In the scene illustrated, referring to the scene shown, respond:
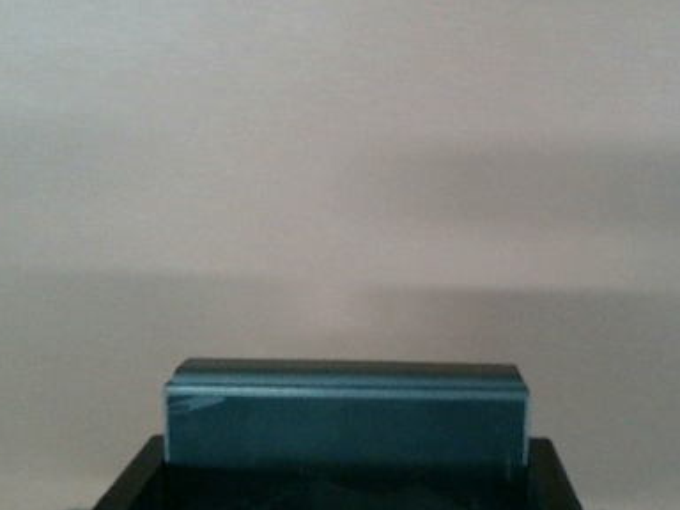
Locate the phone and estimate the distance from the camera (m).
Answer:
[346, 452], 0.137 m

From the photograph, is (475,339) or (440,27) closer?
(440,27)

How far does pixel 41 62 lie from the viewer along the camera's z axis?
26.1 centimetres

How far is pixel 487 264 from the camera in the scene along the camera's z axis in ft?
0.86

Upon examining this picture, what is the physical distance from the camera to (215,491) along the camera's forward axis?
5.56 inches

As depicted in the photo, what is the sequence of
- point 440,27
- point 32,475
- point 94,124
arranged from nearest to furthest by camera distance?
point 440,27, point 94,124, point 32,475

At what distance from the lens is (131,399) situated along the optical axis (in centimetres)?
29.2

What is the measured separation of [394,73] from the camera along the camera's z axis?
0.818 ft

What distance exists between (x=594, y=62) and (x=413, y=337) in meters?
0.13

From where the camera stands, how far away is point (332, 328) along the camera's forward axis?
0.28 metres

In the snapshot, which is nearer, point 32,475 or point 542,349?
point 542,349

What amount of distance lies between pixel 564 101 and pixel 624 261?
0.218 feet

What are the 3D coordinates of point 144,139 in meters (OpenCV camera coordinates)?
(-0.074, -0.044, 0.265)

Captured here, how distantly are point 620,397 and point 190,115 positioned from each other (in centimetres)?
20.3

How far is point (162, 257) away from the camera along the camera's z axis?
27.6 centimetres

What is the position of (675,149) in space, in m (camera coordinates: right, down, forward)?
(0.126, -0.040, 0.245)

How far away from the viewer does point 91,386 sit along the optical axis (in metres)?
0.29

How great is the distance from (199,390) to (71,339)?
6.65 inches
